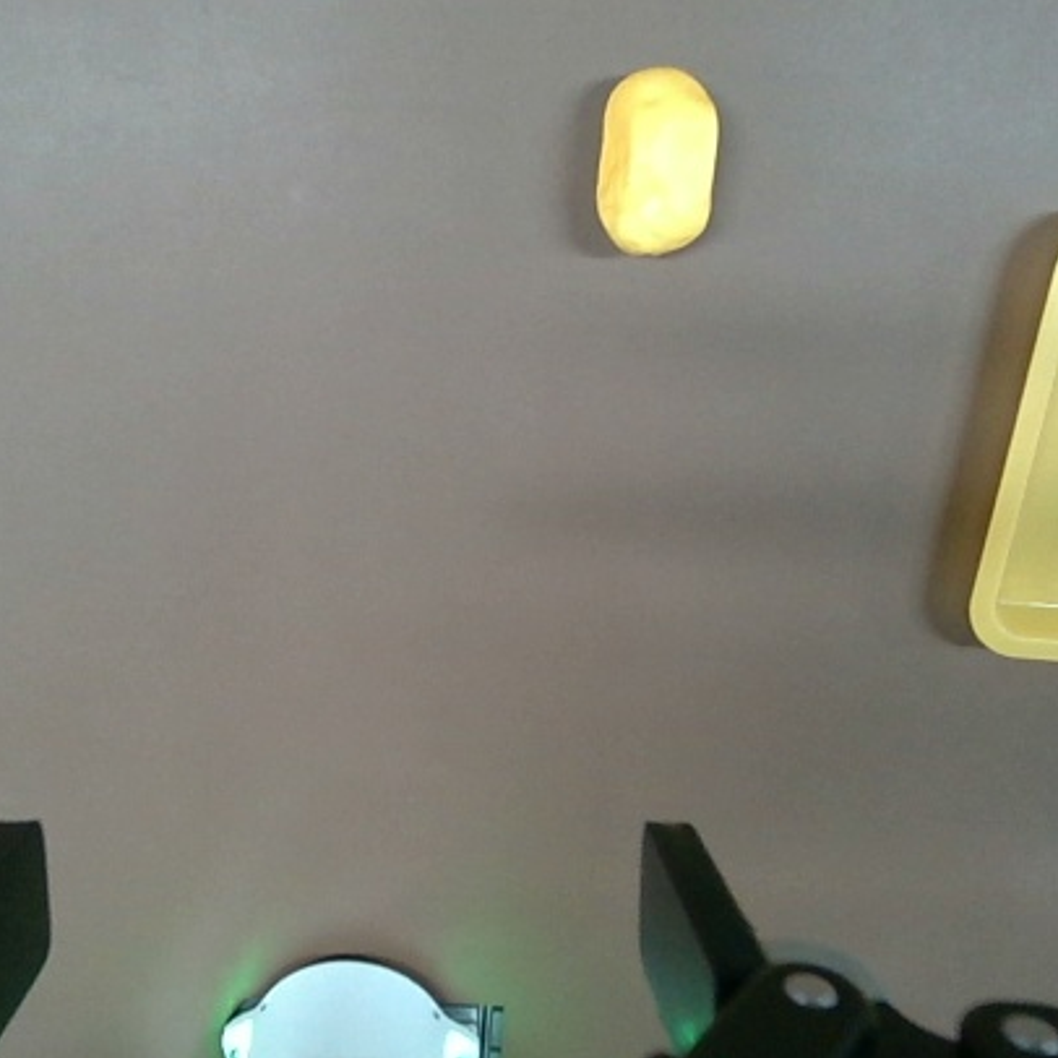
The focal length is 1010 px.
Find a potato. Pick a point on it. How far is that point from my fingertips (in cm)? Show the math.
Where the fingertips would meet: pixel (345, 890), depth ≈ 16.4 cm
Potato: pixel (657, 113), depth ≈ 50.8 cm
Forward = object depth − fingertip depth = 50.8 − 16.4 = 34.4 cm
Right of the fingertips ≈ 13.6 cm
Down from the fingertips ≈ -26.2 cm
Straight-line distance = √(forward² + right² + down²) = √(34.4² + 13.6² + (-26.2)²) = 45.3 cm
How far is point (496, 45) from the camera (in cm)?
54.3
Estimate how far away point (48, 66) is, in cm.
55.9
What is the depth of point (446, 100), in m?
0.552
